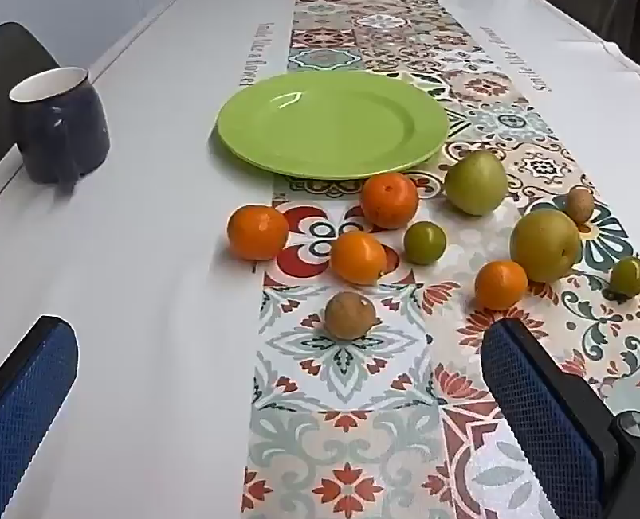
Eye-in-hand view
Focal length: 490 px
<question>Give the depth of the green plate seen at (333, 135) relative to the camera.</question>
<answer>0.452 meters.</answer>
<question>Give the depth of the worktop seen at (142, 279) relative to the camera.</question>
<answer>0.321 meters.</answer>
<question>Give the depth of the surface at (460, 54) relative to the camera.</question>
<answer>0.643 meters.</answer>
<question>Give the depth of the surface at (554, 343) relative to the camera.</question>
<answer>0.280 meters.</answer>
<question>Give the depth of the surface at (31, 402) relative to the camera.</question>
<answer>0.084 meters.</answer>
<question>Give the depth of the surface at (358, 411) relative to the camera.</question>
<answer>0.253 meters.</answer>
